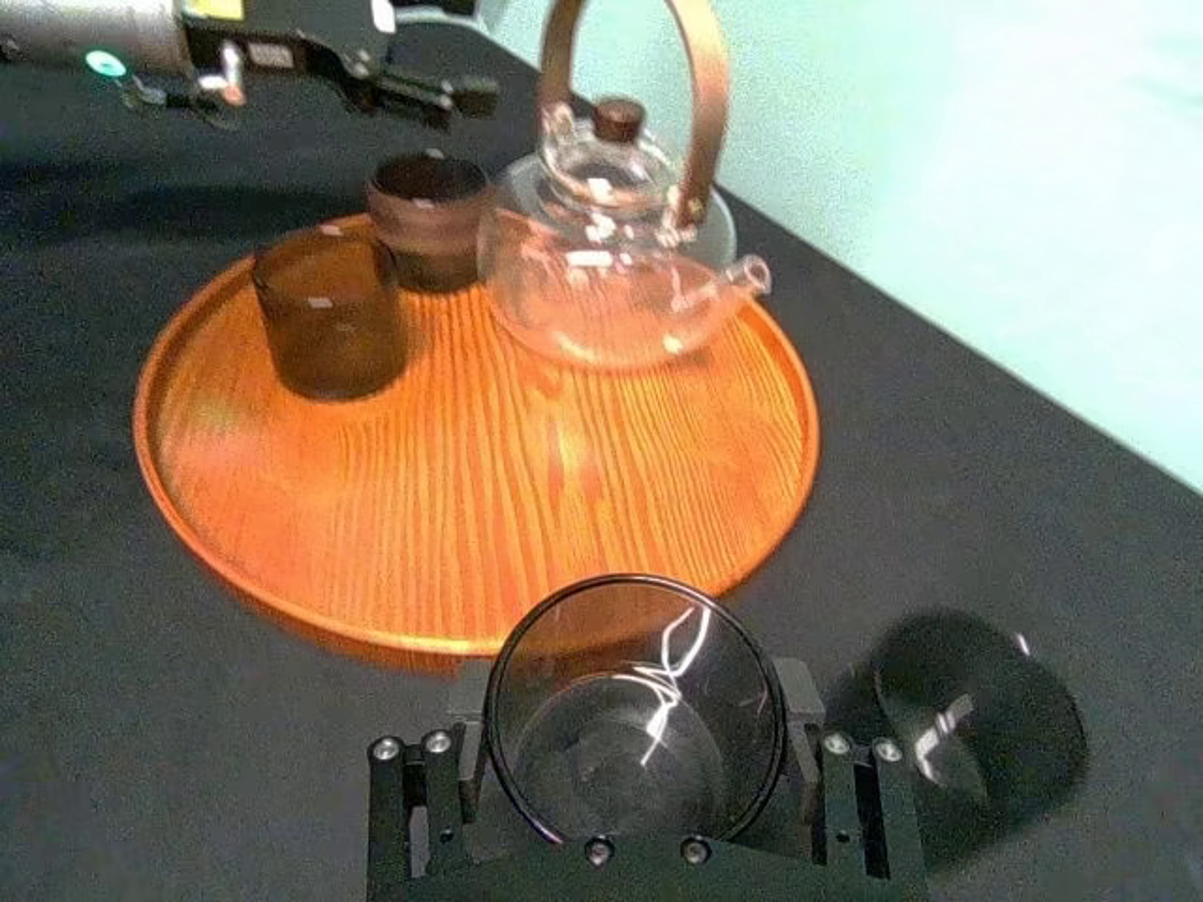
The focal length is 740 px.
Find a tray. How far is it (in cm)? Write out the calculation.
Position in the image: (510, 472)
Edges: (134, 439), (804, 499)
Size in the image = √((804 - 134)² + (499 - 439)²) = 673 px
Real size ≈ 29.6 cm
Distance from the camera = focal length · real size / size in the image = 740 · 29.6 / 673 = 32.5 cm
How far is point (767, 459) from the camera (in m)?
0.370
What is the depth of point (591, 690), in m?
0.197
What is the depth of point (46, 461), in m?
0.324
